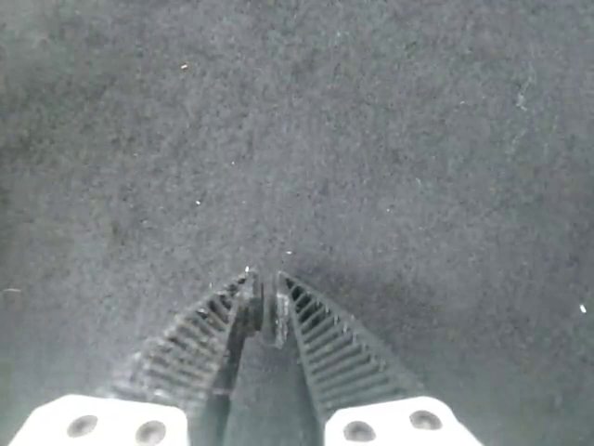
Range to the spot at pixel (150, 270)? 13.7 centimetres
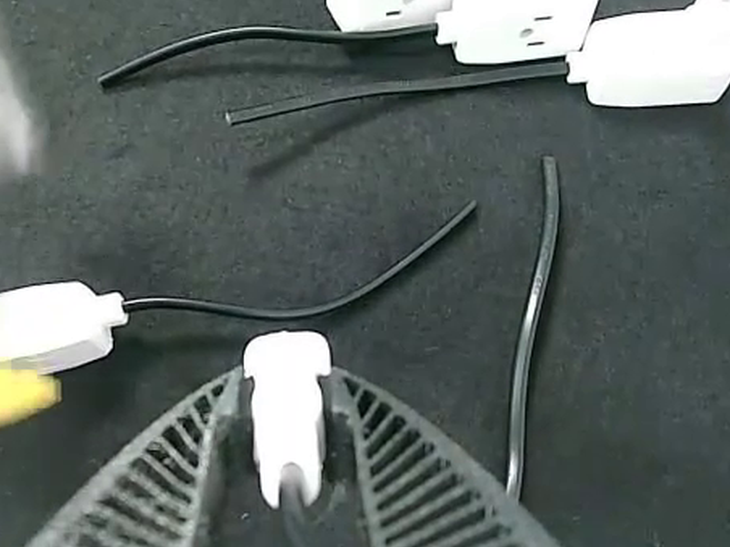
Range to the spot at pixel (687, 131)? 27.7 centimetres
